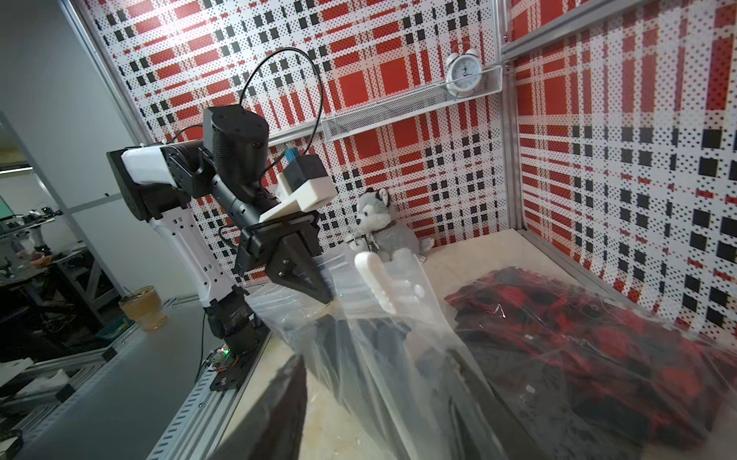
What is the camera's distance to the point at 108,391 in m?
0.63

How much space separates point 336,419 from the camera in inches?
16.46

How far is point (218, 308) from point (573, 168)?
80.6cm

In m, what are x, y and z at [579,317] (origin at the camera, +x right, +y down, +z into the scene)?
(0.341, 0.140, 0.422)

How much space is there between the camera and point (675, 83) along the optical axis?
33.4 cm

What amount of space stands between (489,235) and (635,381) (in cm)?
49.6

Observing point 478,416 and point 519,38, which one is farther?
point 519,38

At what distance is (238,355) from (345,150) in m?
0.57

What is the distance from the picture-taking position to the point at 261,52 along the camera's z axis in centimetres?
67.9

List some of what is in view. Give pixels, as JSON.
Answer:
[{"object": "white plastic slider clip", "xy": [377, 278]}]

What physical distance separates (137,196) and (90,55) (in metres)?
0.52

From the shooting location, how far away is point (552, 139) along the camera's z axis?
59.4 centimetres

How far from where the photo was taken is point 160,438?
0.47m

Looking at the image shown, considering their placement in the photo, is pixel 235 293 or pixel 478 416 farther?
pixel 235 293

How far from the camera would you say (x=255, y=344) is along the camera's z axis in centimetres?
61.0

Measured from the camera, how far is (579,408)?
1.063ft

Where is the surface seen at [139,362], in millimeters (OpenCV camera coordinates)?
(-628, 345, 700)

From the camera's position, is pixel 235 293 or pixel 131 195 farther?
pixel 235 293
